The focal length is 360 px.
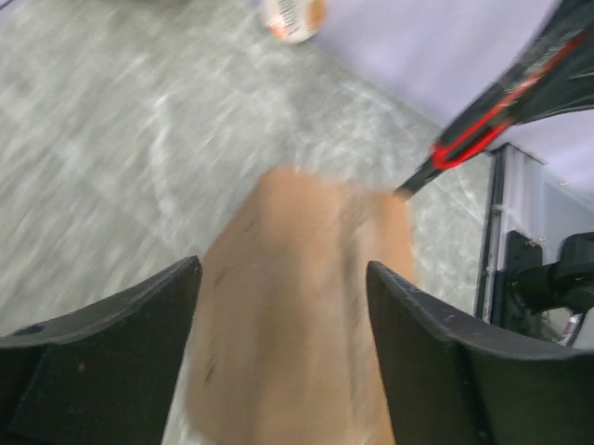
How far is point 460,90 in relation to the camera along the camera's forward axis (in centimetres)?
60.4

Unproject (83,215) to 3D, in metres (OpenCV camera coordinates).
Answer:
(-0.221, -0.010, 0.375)

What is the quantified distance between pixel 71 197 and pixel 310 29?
0.415 m

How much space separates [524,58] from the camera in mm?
225

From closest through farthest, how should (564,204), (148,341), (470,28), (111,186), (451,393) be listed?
(451,393)
(148,341)
(111,186)
(470,28)
(564,204)

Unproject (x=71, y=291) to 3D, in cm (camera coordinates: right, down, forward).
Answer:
(-21.7, 6.5, 34.7)

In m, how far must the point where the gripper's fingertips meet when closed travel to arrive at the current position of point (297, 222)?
0.059

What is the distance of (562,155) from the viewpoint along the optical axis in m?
0.669

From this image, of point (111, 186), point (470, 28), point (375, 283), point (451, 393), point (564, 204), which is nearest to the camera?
point (451, 393)

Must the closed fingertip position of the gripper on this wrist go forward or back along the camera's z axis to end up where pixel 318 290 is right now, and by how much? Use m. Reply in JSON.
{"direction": "forward", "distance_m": 0.047}

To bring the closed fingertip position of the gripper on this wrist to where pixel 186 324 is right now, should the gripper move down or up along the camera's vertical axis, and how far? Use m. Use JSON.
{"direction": "down", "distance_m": 0.019}

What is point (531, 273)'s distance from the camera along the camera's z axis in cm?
52.2

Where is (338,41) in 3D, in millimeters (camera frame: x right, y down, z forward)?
(70, -301, 591)

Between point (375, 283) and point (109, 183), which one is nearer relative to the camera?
point (375, 283)

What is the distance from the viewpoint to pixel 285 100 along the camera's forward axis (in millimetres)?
528

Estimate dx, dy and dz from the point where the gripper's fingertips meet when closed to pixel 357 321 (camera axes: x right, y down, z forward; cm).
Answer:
(4.0, 3.5, 4.9)

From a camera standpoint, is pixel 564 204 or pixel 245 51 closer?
pixel 245 51

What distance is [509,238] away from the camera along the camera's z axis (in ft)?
1.916

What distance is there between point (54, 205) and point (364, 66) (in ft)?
1.626

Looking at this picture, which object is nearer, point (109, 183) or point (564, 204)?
point (109, 183)

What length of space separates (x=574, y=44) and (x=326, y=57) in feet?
1.414

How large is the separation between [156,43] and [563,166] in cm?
74.3

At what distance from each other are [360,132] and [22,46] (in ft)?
1.460

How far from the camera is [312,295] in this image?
0.636ft

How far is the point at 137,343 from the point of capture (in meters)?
0.095

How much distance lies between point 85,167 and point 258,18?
1.184ft

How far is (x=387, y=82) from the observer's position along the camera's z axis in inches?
24.14
